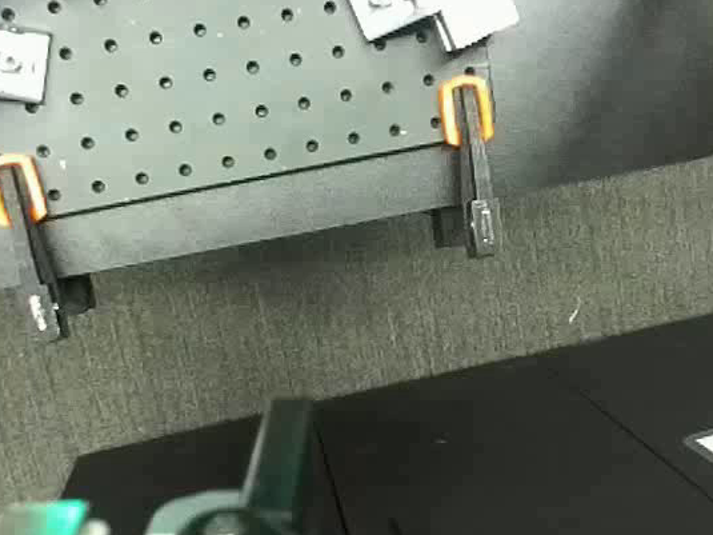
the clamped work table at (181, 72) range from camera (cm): 56.9
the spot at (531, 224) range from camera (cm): 144.4
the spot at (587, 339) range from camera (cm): 145.2
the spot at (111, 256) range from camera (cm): 58.8
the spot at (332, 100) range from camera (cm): 57.9
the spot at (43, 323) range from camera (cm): 55.9
